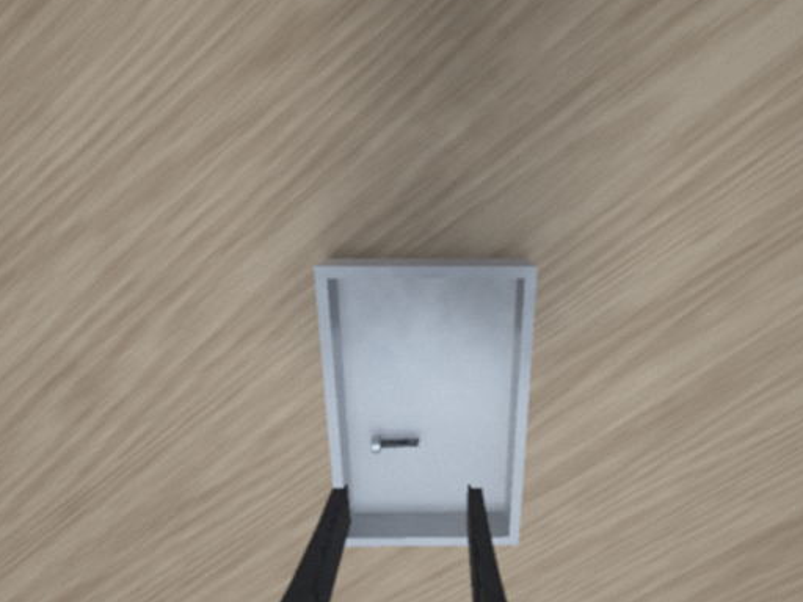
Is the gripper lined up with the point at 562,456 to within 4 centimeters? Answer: No
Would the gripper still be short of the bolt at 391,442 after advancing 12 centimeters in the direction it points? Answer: No
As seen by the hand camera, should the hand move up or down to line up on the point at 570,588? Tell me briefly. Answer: I'd say down.
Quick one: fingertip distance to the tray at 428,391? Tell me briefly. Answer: roughly 10 centimeters
